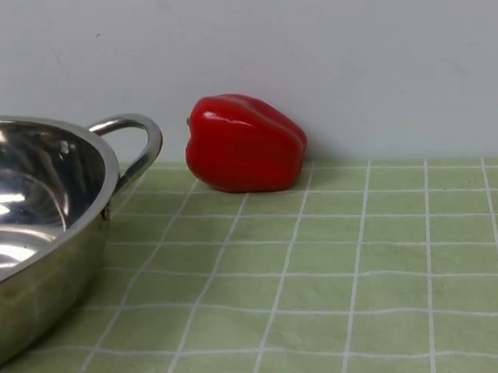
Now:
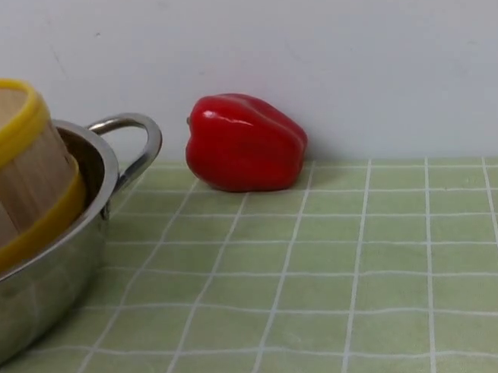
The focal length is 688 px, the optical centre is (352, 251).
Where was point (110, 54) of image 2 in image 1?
[111, 55]
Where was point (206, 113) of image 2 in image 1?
[206, 114]
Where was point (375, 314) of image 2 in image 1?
[375, 314]
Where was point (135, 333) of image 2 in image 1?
[136, 333]
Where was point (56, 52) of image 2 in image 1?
[57, 53]
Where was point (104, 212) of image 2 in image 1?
[105, 212]
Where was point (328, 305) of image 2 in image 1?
[328, 305]
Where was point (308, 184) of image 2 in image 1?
[307, 185]
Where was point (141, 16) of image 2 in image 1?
[141, 17]
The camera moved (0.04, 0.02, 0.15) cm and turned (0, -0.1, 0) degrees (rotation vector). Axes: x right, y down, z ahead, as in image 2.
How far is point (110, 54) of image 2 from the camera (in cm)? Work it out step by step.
Match in image 1: (111, 55)
Lens distortion: small
Without the rotation = (111, 55) rotated by (0, 0.1, 0) degrees = (112, 55)
Parallax in x = 112 - 110 = 2 px, too small to triangulate
Estimated depth ~ 56.2 cm
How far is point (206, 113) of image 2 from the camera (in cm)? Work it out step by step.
Match in image 1: (206, 114)
Lens distortion: small
Without the rotation = (206, 114) rotated by (0, 0.1, 0) degrees = (207, 114)
Parallax in x = 207 - 206 = 1 px, too small to triangulate
Estimated depth ~ 51.9 cm
